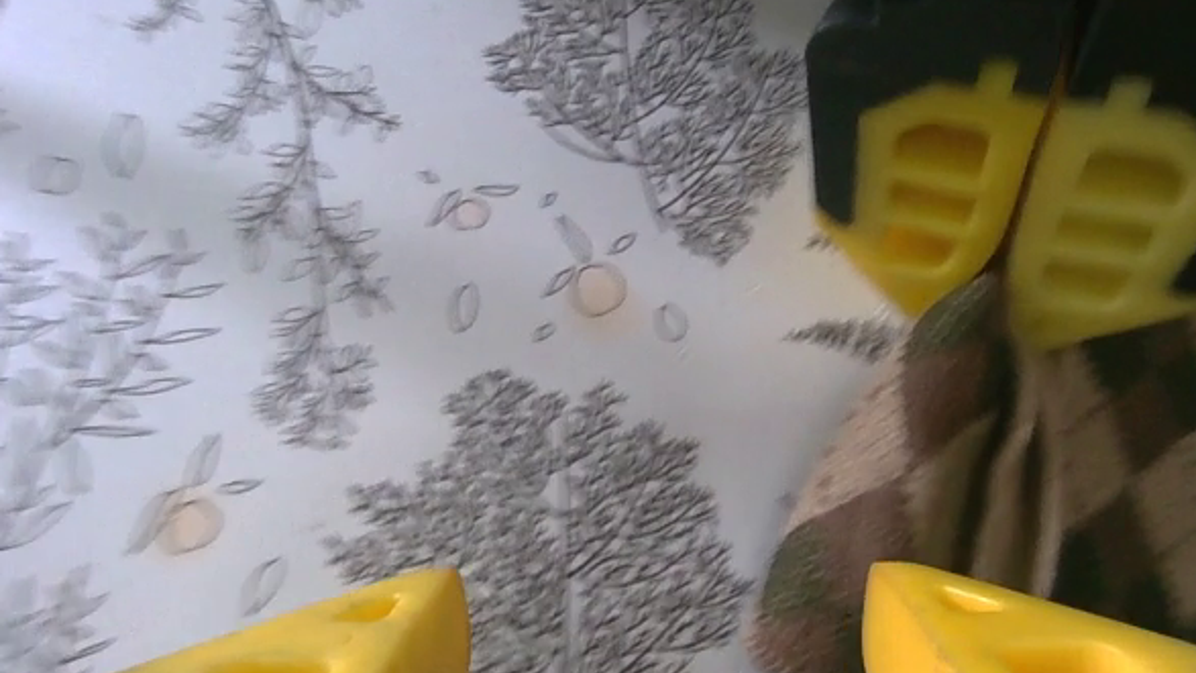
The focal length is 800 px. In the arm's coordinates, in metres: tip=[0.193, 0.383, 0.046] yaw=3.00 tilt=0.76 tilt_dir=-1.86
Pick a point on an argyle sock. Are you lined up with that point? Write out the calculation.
Argyle sock: at (1101, 468)
Spot straight below the gripper: (636, 594)
Offset right in the picture ≈ 0.076 m
Offset up in the picture ≈ 0.018 m
Picture right, in the arm's axes = (cos(yaw), sin(yaw)) = (cos(3.00), sin(3.00)) = (-0.990, 0.141)
Picture up, in the arm's axes = (-sin(yaw), cos(yaw)) = (-0.141, -0.990)
Move = offset right × picture right + offset up × picture up = 0.076 × (-0.990, 0.141) + 0.018 × (-0.141, -0.990) = (-0.078, -0.007) m
New position = tip + move = (0.193, 0.383) + (-0.078, -0.007) = (0.115, 0.376) m
Length of the move = √((-0.078)² + (-0.007)²) = 0.078 m
Lined up (within 0.02 m)? 0.078 ≥ 0.02, so no
